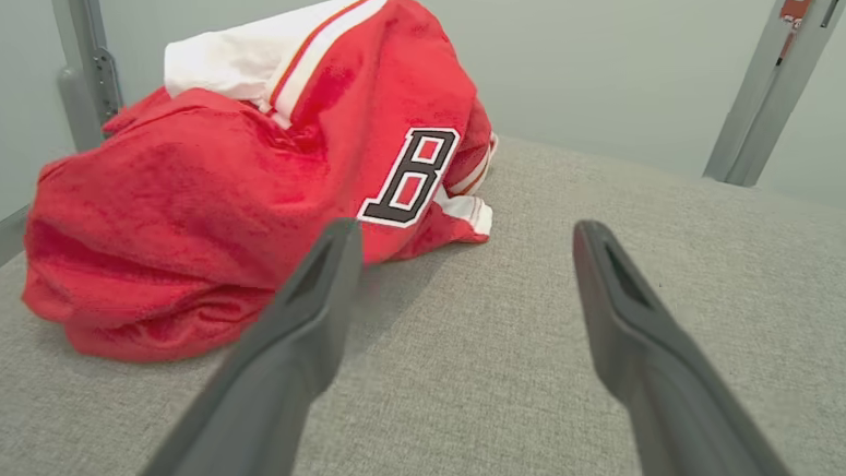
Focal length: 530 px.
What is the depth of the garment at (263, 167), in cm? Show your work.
Physical size ≈ 21.4 cm
Endpoints: (29, 261), (473, 84)
Size in pixels = √((473 - 29)² + (261 - 84)²) = 478 px
Depth = focal length · physical size / size in pixels = 530 · 21.4 / 478 = 23.7 cm
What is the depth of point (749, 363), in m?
0.26
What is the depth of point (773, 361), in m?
0.26
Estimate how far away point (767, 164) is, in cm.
72.3
